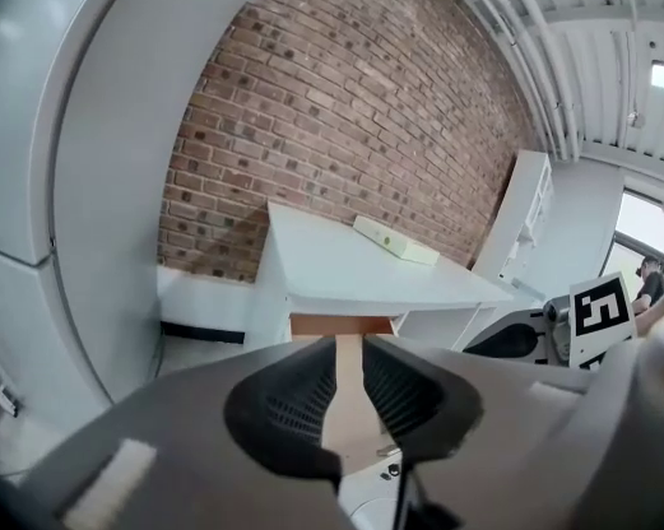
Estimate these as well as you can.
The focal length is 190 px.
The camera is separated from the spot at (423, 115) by 76 cm.
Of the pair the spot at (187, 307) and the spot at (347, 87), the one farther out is the spot at (187, 307).
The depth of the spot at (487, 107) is 85 cm.
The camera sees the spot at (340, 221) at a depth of 90 cm.
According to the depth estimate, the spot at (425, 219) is 110 cm from the camera.
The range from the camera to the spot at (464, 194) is 114 cm.
